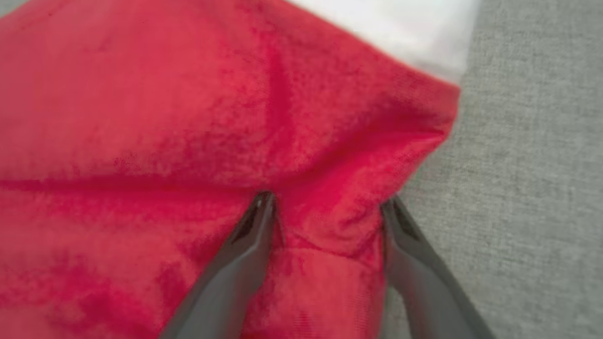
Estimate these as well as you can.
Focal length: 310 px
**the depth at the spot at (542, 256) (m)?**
0.083

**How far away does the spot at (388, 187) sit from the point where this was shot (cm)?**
9.6

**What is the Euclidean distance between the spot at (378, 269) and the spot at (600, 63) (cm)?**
10.9

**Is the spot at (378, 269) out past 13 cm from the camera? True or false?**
false

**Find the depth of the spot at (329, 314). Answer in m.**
0.085

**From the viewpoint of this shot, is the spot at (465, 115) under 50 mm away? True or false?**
false

